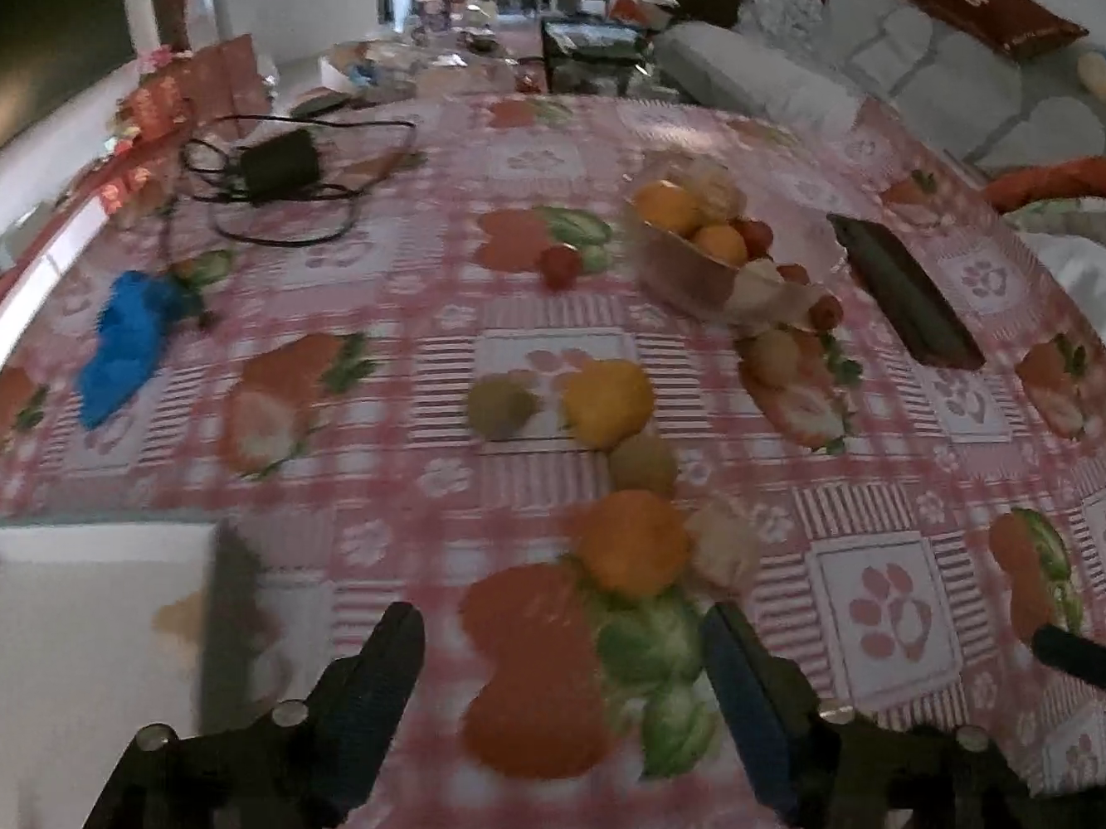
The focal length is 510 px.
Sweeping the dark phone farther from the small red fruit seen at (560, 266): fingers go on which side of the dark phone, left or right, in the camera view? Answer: Left
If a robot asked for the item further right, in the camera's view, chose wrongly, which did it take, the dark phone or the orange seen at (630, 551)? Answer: The orange
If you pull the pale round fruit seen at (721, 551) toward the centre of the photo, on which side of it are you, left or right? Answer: Left
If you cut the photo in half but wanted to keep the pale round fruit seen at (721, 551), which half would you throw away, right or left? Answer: Left
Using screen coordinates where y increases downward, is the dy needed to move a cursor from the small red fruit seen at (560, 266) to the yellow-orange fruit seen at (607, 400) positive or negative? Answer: Positive
